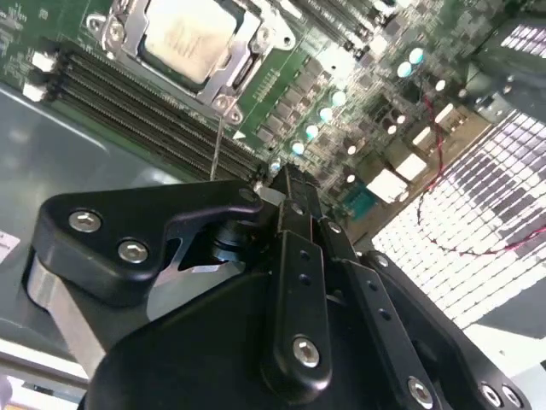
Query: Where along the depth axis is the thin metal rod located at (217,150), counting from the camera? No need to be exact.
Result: 23 centimeters
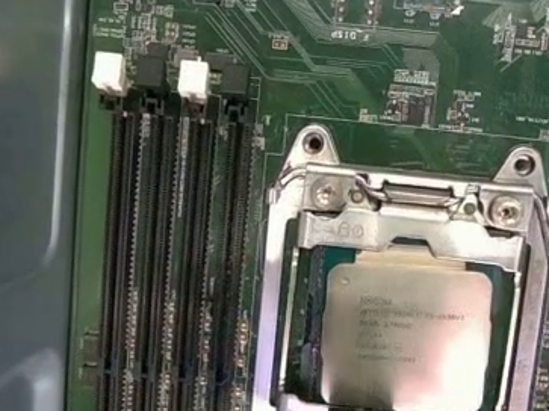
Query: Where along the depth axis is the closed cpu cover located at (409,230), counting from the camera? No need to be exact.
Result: 15 centimeters
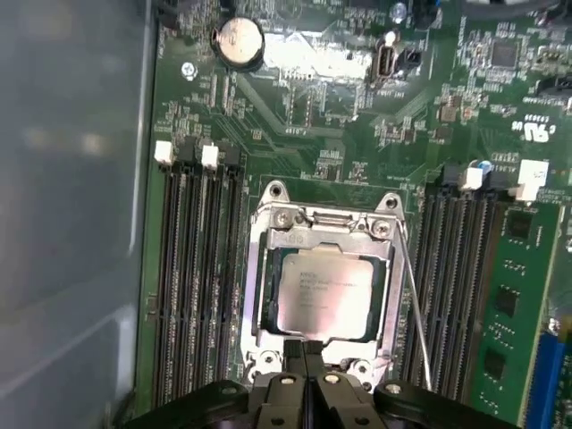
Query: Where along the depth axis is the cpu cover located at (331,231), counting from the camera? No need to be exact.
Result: 17 centimeters
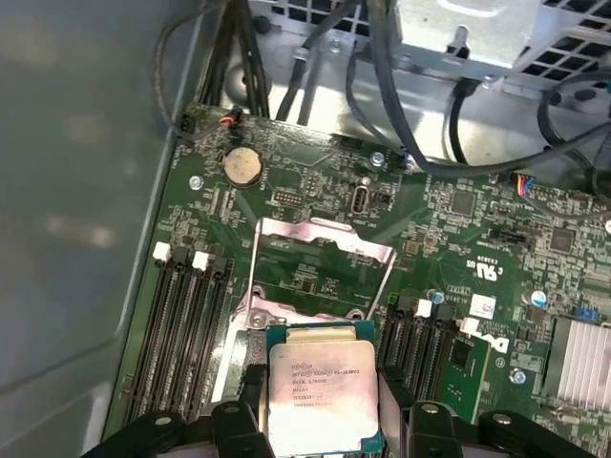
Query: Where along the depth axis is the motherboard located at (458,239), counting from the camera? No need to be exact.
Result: 21 centimeters
